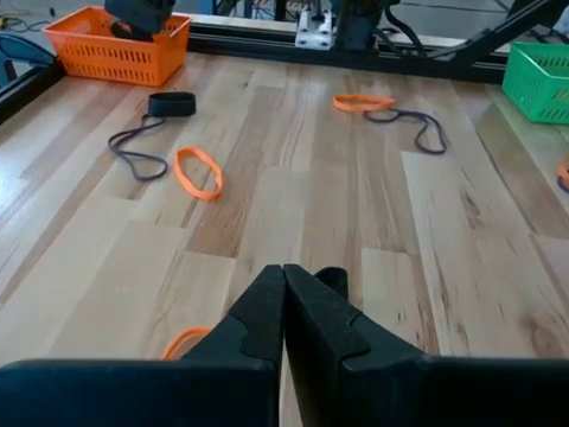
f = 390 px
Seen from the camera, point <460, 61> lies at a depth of 53.3 cm.
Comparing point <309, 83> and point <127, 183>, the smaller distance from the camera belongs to point <127, 183>.
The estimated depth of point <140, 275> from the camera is 25.0 cm.
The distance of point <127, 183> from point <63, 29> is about 28.1 cm.
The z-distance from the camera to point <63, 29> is 45.3 cm.
